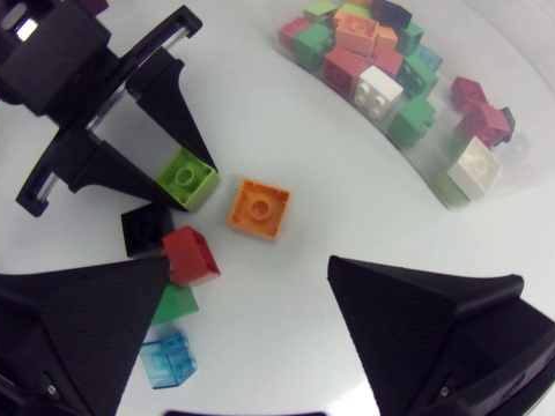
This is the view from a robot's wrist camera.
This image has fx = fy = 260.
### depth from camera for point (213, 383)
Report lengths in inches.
The camera is 5.8 inches from point (213, 383).

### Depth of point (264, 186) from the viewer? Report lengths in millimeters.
162 millimeters or so.

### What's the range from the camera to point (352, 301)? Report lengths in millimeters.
Roughly 90 millimeters.

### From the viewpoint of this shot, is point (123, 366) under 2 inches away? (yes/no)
no

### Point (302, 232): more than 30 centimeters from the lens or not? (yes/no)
no

